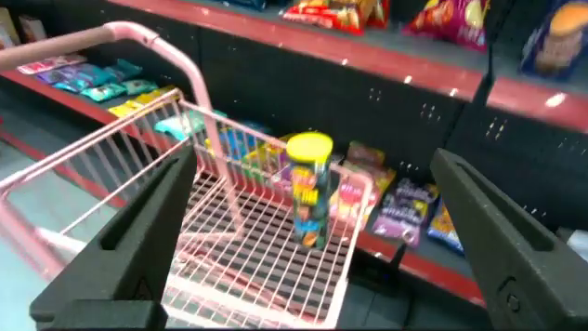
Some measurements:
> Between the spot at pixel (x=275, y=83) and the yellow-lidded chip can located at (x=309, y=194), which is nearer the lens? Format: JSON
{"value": "yellow-lidded chip can located at (x=309, y=194)"}
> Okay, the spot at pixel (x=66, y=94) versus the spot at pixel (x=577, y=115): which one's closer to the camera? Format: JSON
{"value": "spot at pixel (x=577, y=115)"}
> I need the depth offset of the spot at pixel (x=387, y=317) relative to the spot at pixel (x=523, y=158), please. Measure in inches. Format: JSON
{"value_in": 7.5}
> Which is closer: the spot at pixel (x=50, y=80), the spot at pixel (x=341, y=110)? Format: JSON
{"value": "spot at pixel (x=341, y=110)"}
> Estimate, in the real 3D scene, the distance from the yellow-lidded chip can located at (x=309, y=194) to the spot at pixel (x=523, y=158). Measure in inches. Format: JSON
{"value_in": 24.4}
